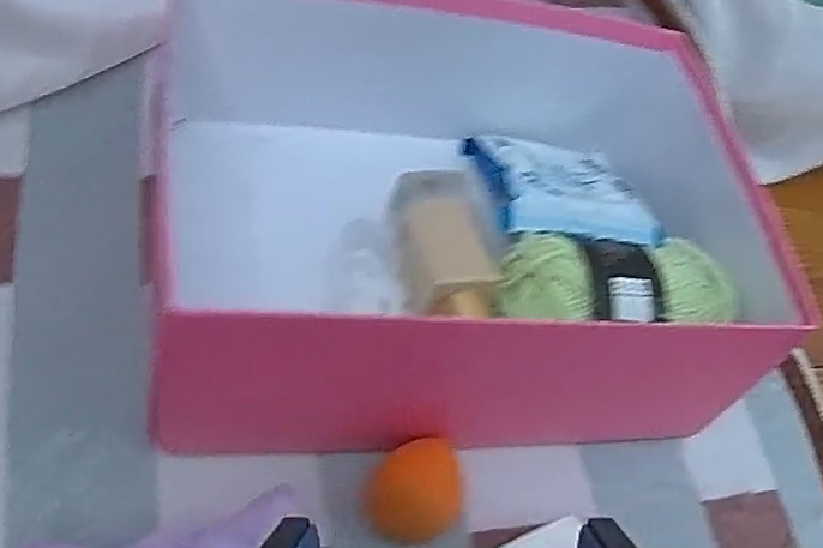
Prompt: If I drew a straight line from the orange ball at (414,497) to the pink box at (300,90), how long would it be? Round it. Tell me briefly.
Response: 0.24 m

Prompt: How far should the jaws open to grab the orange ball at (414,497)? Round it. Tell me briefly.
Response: About 0.04 m, judging by the image.

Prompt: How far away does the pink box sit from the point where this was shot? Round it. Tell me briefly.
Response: Its depth is about 0.48 m.

